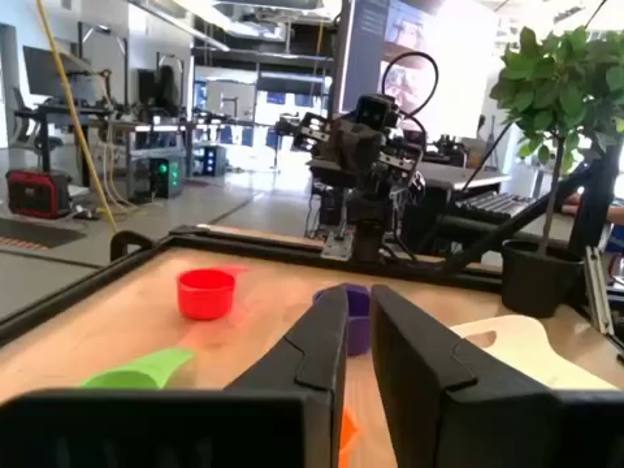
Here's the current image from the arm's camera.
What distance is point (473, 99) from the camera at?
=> Estimated at 139.1 centimetres.
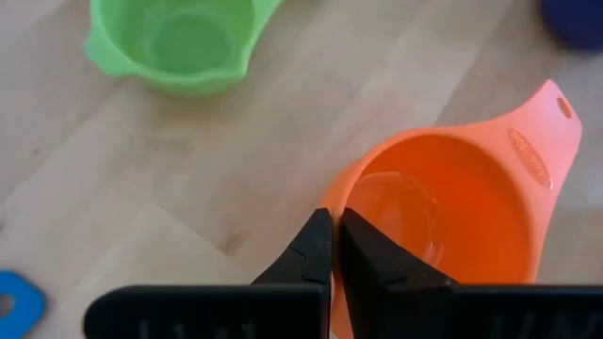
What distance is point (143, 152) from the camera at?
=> Estimated at 14.0 centimetres.
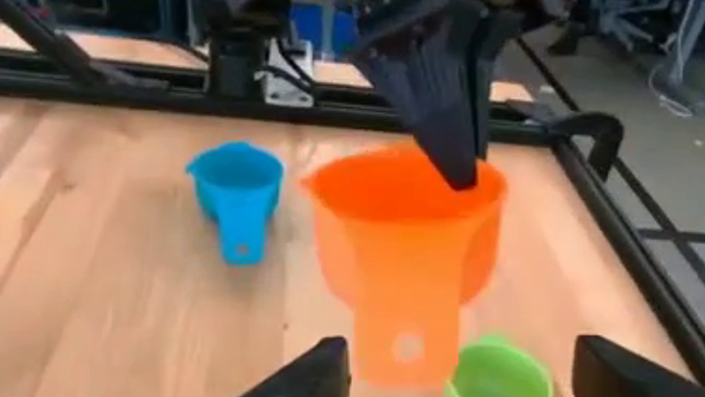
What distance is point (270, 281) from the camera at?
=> Estimated at 45.7 centimetres.
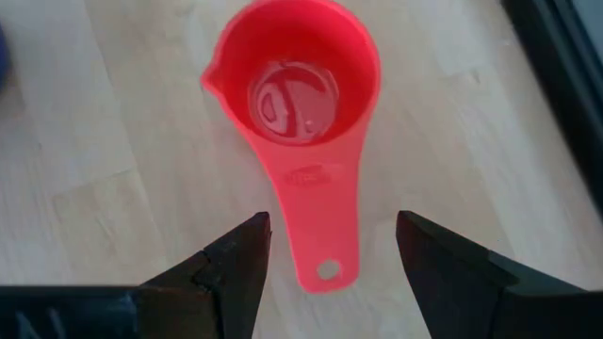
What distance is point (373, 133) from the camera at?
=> Estimated at 18.4 centimetres.
